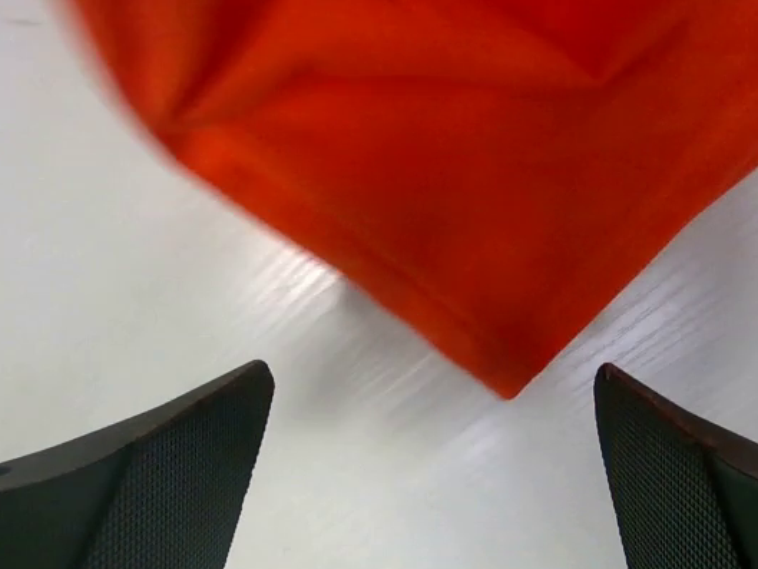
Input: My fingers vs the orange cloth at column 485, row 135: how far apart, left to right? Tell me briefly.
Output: 1.5 centimetres to the right.
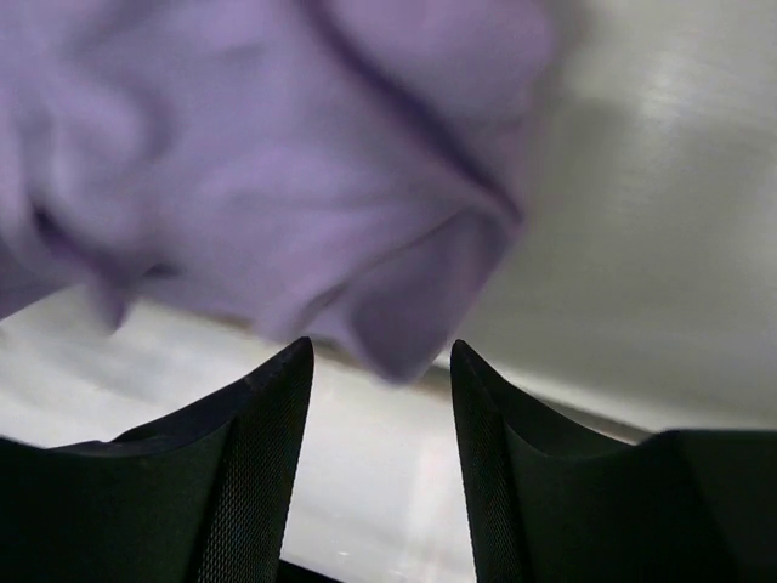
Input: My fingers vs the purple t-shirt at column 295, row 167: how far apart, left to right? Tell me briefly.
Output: 2.1 centimetres to the left.
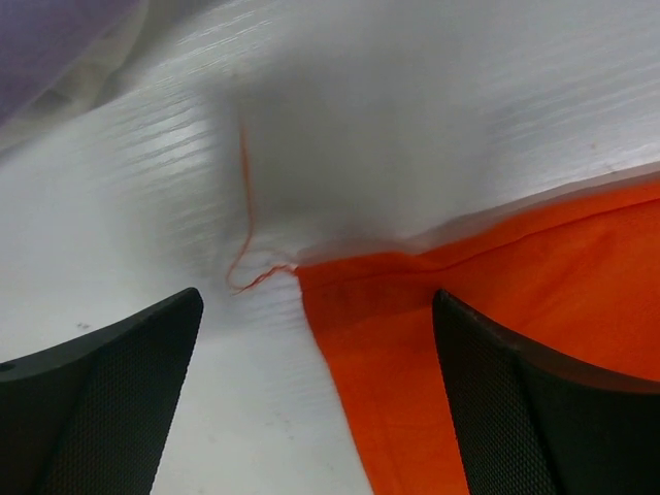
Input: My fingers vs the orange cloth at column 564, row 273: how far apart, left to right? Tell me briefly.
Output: 9.8 centimetres to the right.
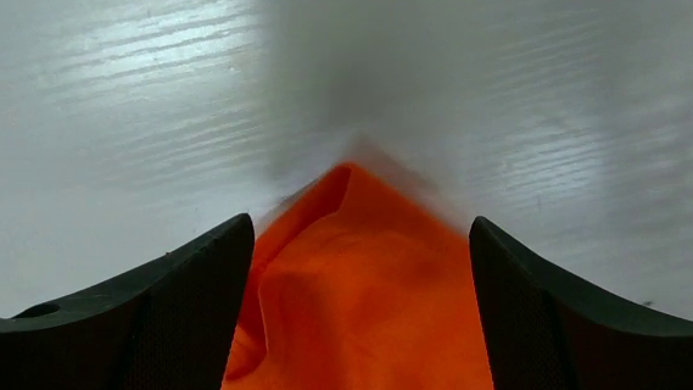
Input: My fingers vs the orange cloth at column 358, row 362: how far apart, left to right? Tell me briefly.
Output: 0.4 centimetres to the left.
